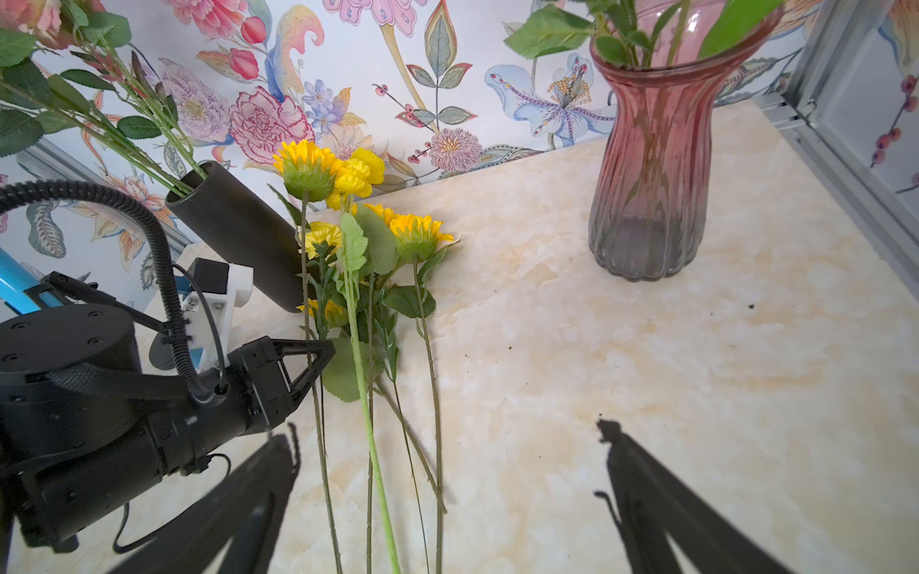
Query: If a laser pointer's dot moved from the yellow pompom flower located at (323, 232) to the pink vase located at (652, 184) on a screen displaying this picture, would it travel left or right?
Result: right
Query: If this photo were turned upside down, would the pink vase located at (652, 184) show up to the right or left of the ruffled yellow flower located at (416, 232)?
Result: left
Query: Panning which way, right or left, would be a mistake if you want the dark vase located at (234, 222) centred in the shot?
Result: right
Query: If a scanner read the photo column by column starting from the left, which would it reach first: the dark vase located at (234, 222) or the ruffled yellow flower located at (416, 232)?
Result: the dark vase
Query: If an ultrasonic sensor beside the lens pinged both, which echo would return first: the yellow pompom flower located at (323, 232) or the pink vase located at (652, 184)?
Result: the pink vase
